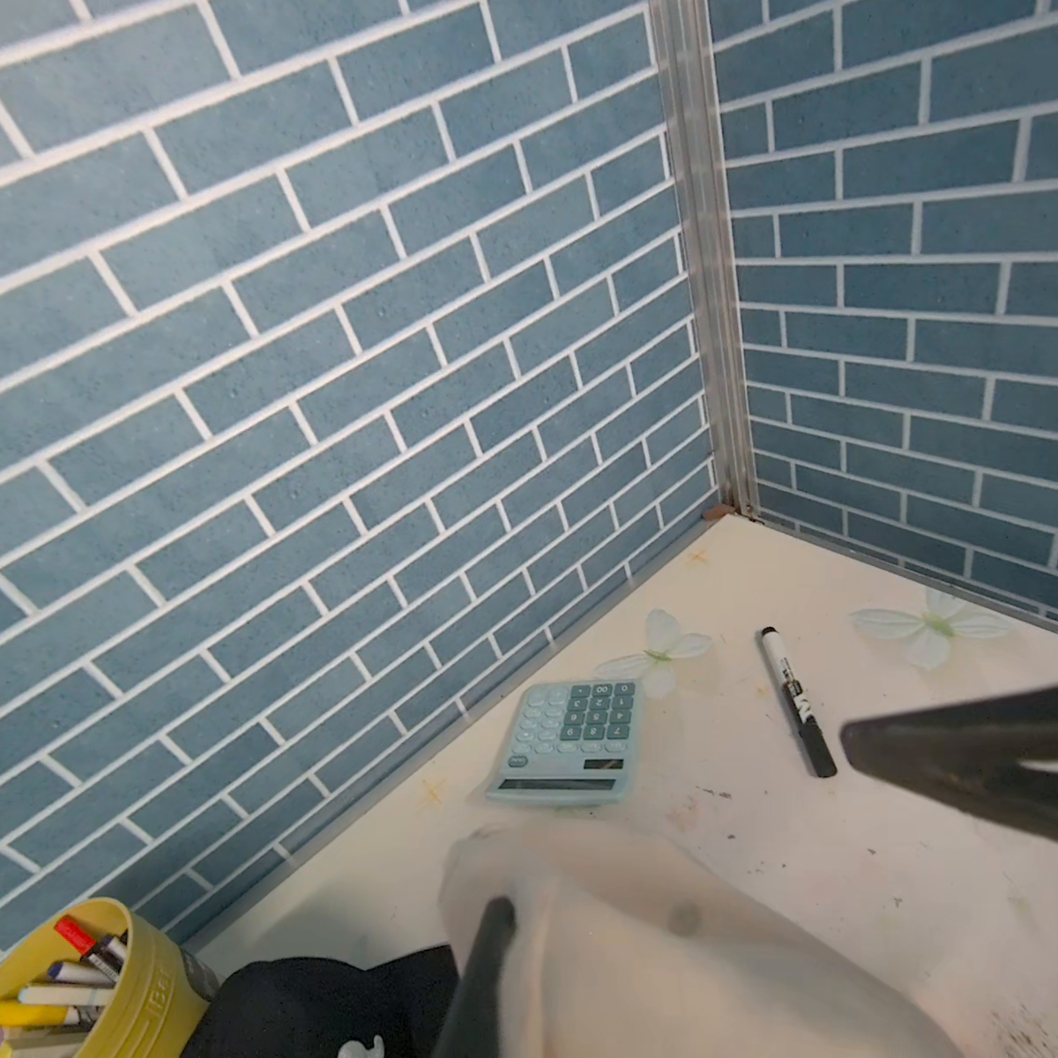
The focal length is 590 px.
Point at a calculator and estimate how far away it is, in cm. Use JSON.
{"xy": [569, 758], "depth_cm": 51.0}
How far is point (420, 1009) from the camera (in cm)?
40.6
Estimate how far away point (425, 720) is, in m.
0.629
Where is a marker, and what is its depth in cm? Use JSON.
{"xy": [810, 733], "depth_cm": 47.3}
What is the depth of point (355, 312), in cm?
45.6
